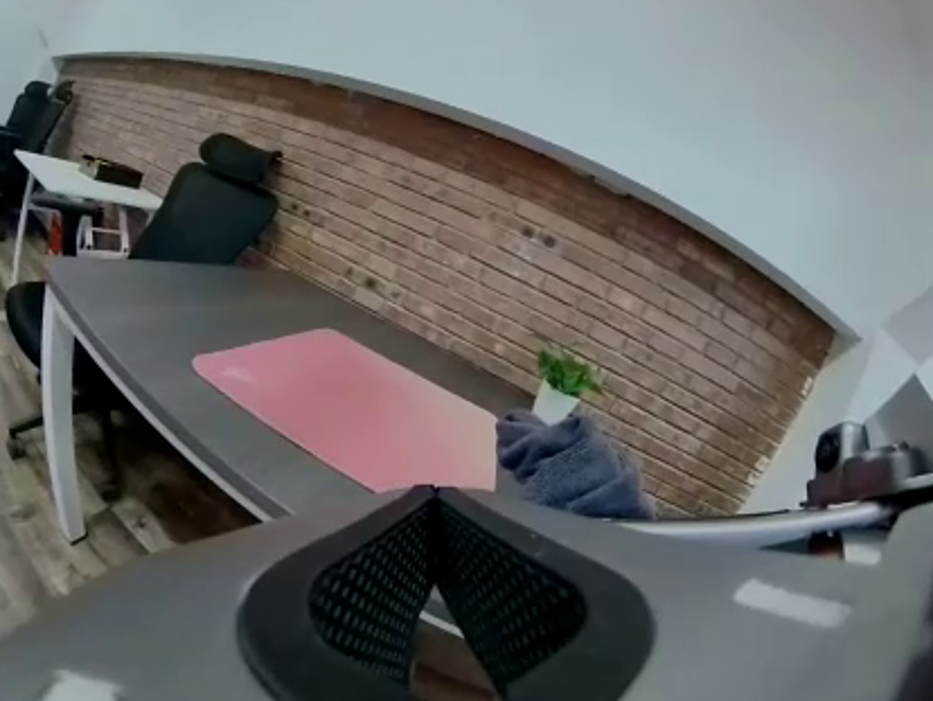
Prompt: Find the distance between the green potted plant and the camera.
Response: 32.1 inches

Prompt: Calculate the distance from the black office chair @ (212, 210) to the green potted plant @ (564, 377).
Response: 50.0 inches

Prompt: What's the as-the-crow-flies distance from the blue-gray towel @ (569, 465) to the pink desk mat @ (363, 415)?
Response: 16.2 inches

